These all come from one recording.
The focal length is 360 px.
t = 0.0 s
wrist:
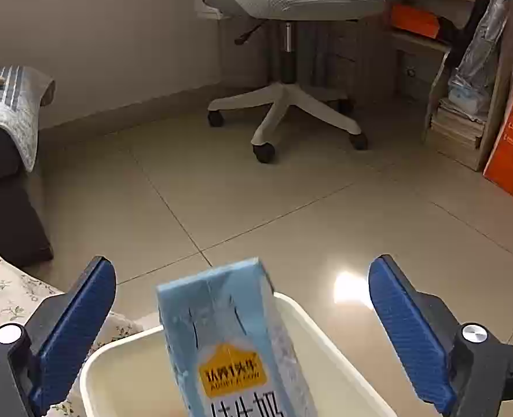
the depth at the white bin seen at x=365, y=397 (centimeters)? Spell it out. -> twenty-six centimetres
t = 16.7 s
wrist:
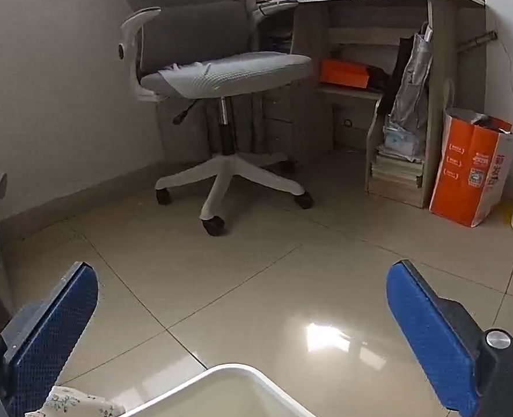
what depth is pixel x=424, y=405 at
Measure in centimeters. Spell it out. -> fifty-three centimetres
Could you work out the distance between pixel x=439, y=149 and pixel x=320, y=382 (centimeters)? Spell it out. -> eighty-two centimetres
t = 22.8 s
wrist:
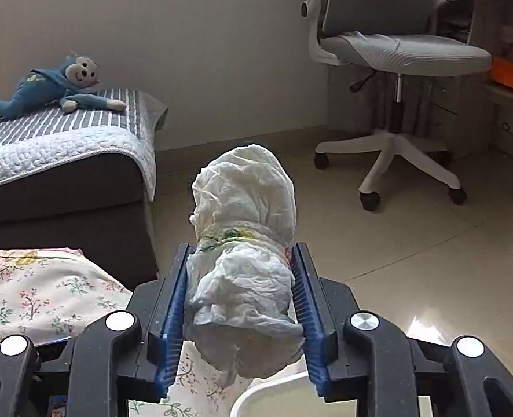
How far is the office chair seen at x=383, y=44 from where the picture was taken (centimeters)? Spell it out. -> eighty-one centimetres
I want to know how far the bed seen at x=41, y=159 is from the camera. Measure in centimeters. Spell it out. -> fifty-seven centimetres
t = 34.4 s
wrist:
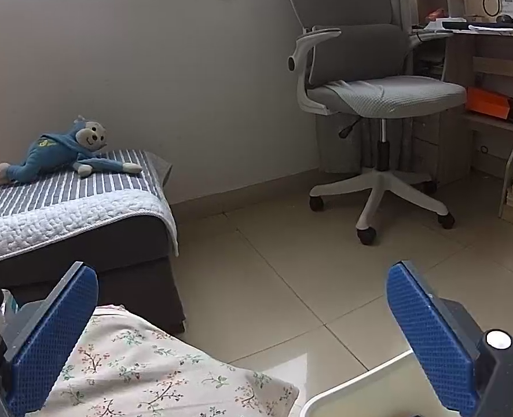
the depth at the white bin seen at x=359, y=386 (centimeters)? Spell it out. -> forty-one centimetres
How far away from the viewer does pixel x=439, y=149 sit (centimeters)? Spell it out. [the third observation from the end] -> one hundred four centimetres
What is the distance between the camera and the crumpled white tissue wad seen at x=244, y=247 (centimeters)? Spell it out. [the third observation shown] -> ten centimetres
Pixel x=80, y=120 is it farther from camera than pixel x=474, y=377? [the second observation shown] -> yep
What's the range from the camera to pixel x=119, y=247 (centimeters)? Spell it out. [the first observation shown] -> seventy-eight centimetres
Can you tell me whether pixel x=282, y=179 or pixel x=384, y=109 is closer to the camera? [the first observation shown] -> pixel x=282, y=179
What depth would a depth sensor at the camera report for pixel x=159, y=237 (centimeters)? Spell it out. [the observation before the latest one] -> ninety-eight centimetres
